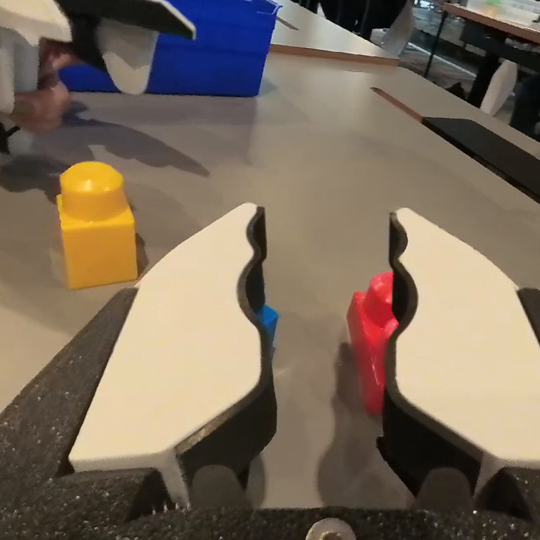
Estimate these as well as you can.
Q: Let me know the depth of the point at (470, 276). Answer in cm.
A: 9.0 cm
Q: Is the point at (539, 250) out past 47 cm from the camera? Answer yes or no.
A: No
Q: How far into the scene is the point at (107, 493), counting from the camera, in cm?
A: 6.3 cm
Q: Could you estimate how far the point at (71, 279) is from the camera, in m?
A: 0.234 m
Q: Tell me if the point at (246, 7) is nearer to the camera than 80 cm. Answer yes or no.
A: Yes
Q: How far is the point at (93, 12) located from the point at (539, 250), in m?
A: 0.353 m
